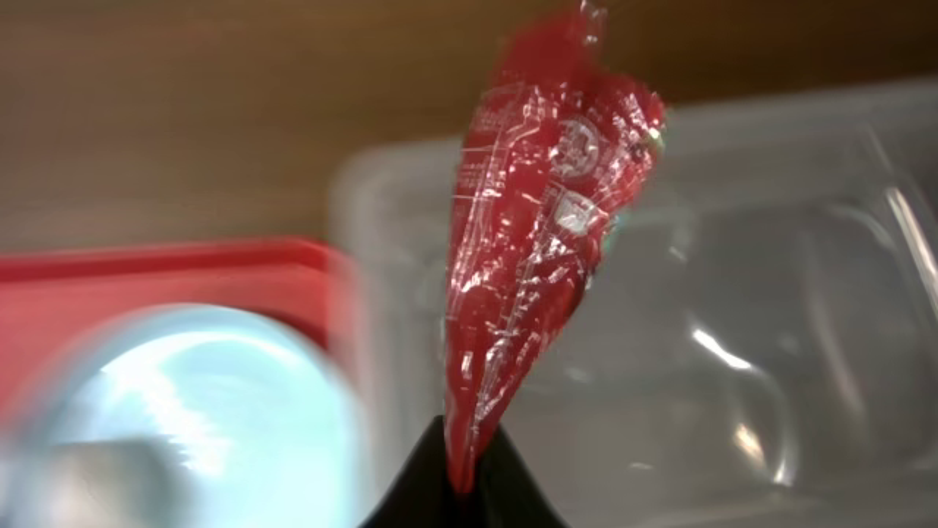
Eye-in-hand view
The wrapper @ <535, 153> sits 5.7 centimeters from the gripper's fingertips.
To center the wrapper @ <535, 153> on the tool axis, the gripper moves 1.3 centimeters to the right and 5.3 centimeters up.
